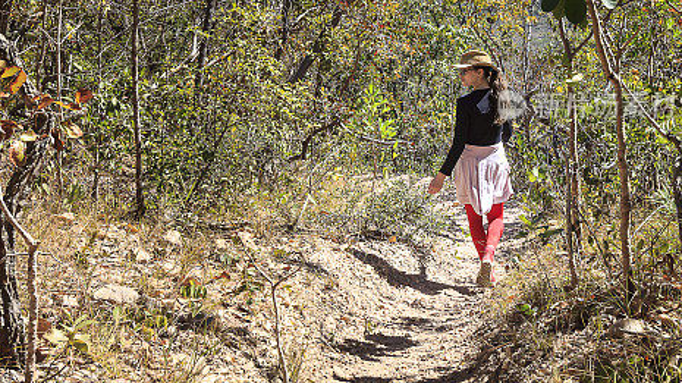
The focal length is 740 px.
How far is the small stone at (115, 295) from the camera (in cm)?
468.0
